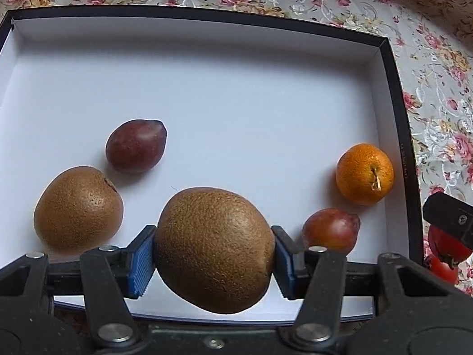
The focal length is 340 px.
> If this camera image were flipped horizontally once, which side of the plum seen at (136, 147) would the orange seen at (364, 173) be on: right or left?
left
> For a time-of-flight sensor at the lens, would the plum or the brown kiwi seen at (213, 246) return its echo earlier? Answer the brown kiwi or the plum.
the brown kiwi
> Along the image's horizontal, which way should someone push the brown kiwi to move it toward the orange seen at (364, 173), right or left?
right
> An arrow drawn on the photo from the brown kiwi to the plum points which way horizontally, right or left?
left
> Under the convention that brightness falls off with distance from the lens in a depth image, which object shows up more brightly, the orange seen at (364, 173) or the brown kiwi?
the brown kiwi
